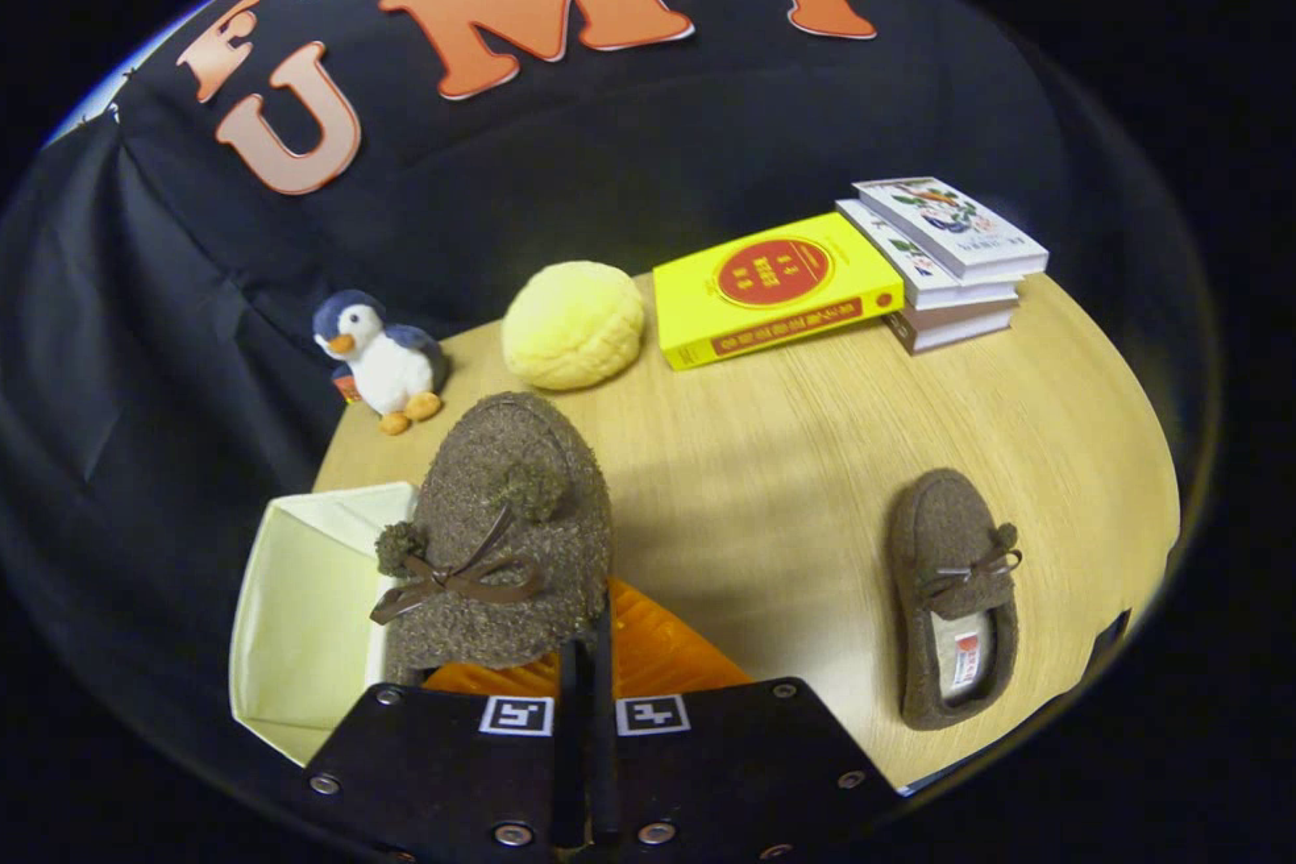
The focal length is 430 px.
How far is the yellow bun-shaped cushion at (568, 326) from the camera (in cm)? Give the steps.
Actual size ≈ 16.4 cm
Edges: (499, 333), (647, 319)
Apparent size = √((647 - 499)² + (333 - 319)²) = 149 px
Distance from the camera = focal length · actual size / apparent size = 430 · 16.4 / 149 = 47.3 cm
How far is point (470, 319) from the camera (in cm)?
81.7
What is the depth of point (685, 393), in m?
0.45
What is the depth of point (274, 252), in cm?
69.3
